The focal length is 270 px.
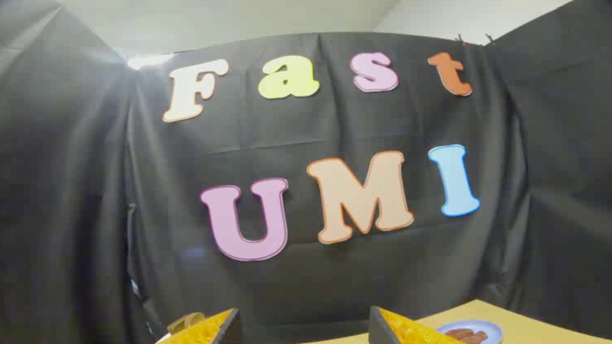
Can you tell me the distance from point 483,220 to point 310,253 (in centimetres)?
62.6

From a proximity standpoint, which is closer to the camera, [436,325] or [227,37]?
[436,325]

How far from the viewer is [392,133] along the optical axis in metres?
0.880

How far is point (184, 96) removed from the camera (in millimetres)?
935

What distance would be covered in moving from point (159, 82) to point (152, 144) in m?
0.328

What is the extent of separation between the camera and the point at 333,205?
825mm

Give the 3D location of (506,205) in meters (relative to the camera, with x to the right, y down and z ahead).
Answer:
(0.753, 0.113, 0.801)

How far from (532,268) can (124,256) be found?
157.1cm

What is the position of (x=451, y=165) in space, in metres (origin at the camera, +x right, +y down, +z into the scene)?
(0.508, -0.040, 0.848)

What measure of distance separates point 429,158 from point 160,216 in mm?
957

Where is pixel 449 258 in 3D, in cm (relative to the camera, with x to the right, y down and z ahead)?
(48.9, 32.2, 77.5)

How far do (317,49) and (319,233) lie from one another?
2.599 ft

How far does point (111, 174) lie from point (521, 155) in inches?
62.56

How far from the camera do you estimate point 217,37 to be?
178.1 centimetres

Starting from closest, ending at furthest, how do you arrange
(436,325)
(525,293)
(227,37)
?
1. (436,325)
2. (525,293)
3. (227,37)

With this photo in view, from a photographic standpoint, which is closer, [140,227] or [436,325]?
[436,325]

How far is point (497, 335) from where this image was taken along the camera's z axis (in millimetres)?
401

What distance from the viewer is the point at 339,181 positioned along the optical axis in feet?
2.761

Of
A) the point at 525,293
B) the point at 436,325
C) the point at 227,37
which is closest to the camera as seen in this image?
the point at 436,325

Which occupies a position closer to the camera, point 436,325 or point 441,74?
point 436,325

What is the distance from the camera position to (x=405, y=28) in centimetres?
162.6

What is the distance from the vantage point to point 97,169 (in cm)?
77.9

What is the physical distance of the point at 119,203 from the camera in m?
0.814
